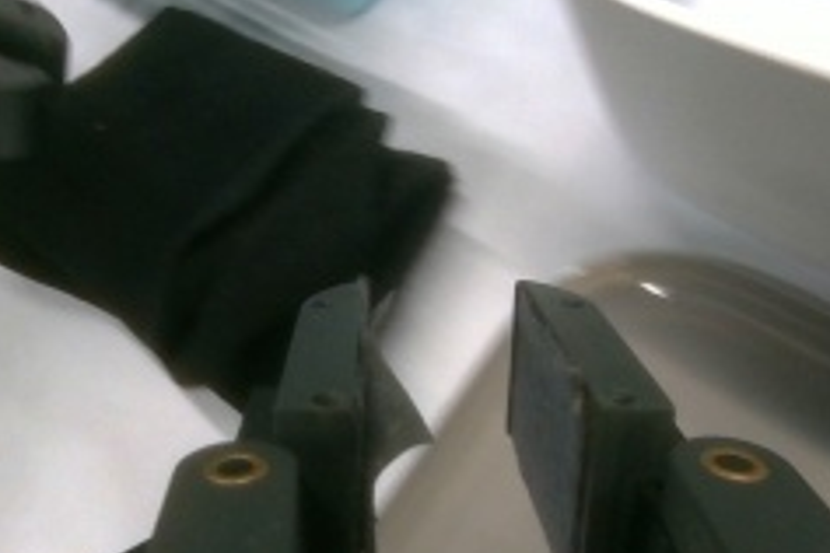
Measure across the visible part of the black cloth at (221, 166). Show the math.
Actual size ~ 8.7 cm
Endpoints: (125, 321), (290, 56)
Apparent size = sqrt((290 - 125)**2 + (321 - 56)**2) = 312 px
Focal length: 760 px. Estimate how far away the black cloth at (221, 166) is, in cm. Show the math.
Distance from the camera = focal length * actual size / apparent size = 760 * 8.7 / 312 = 21.2 cm
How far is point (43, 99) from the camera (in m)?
0.158
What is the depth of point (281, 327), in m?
0.185
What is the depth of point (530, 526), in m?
0.153
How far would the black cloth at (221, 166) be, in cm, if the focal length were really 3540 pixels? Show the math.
Distance from the camera = focal length * actual size / apparent size = 3540 * 8.7 / 312 = 98.7 cm
